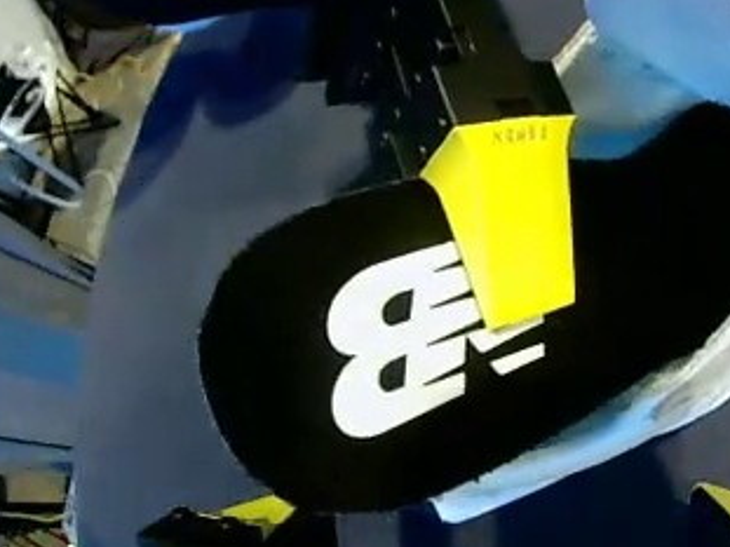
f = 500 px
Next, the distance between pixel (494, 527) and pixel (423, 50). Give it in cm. 17.1 cm
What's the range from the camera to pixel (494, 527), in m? 0.174 m
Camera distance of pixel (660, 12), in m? 0.080 m
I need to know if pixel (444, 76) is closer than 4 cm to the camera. No
